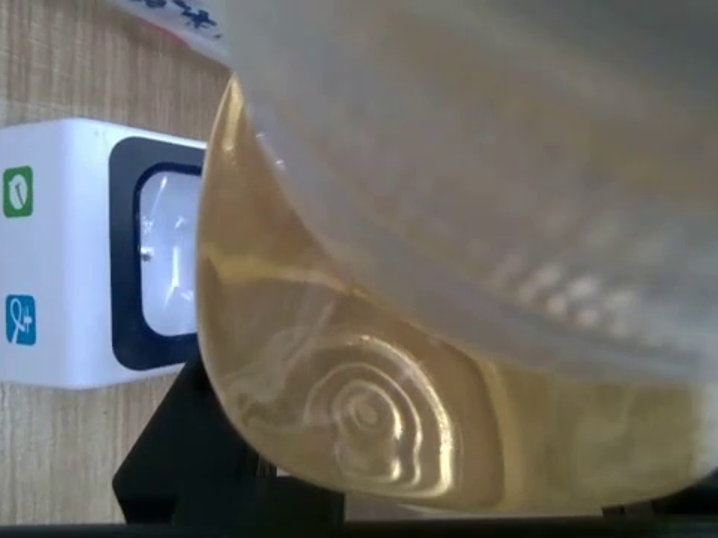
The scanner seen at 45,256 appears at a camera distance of 0.169 meters.
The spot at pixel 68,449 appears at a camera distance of 0.214 meters.
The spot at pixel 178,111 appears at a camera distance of 0.266 meters.
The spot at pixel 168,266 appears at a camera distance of 0.190 meters.
